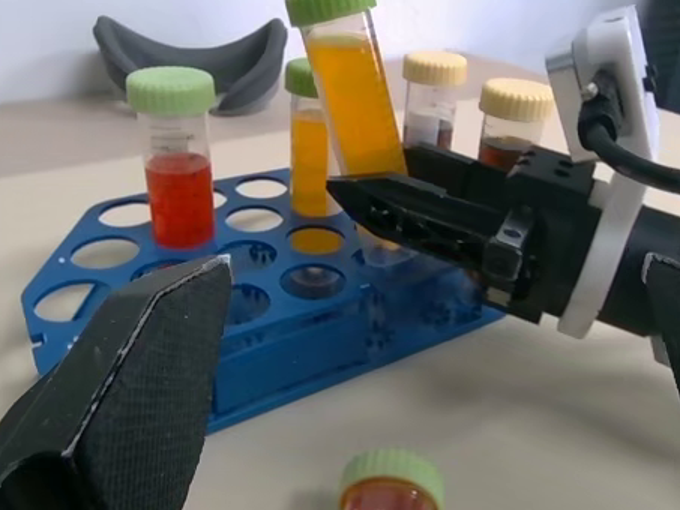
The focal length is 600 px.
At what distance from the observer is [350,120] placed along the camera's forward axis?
23.3 centimetres

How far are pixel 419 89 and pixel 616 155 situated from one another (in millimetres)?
161

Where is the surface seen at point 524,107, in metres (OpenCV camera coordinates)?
(0.082, -0.066, 0.255)

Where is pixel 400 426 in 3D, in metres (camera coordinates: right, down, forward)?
(0.024, 0.068, 0.238)

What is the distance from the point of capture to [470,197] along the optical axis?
0.259 meters

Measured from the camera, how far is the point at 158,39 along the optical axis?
0.630 meters

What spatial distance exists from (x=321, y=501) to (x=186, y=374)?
14.4 cm

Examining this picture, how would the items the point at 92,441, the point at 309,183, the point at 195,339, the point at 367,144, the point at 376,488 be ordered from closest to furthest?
the point at 92,441, the point at 195,339, the point at 376,488, the point at 367,144, the point at 309,183

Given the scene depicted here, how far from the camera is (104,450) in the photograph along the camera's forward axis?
64 millimetres

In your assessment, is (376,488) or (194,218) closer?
(376,488)

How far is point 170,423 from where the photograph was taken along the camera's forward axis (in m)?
0.078

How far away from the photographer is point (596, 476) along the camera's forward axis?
0.215 metres

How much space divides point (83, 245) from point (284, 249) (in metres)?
0.092

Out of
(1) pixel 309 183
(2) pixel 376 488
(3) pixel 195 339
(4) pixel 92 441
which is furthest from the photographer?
(1) pixel 309 183

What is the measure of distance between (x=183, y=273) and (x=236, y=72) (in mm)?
587

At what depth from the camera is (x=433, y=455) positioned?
226 mm

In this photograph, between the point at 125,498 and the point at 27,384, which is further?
the point at 27,384

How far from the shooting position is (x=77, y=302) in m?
0.268

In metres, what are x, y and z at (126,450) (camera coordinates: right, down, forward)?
(-0.023, 0.021, 0.068)

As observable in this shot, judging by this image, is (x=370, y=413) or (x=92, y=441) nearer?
(x=92, y=441)

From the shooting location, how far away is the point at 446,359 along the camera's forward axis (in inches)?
10.83

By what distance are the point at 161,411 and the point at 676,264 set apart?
0.078 meters
